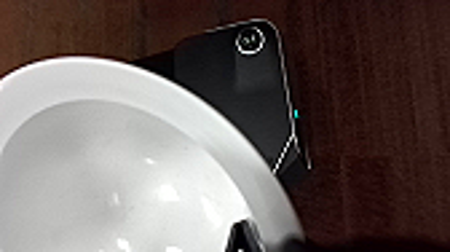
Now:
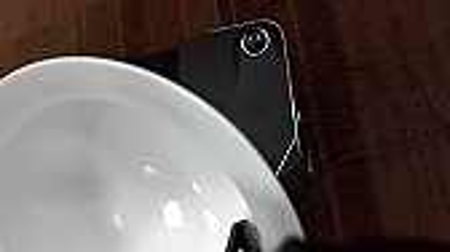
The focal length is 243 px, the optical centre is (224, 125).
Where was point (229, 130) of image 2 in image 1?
on the gripper
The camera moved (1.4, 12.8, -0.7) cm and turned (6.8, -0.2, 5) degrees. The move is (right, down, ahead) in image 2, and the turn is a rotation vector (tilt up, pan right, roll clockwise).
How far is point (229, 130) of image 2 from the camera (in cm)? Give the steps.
Same point in image 1: it moves with the camera, so can't triangulate
Estimated depth ≈ 11.1 cm
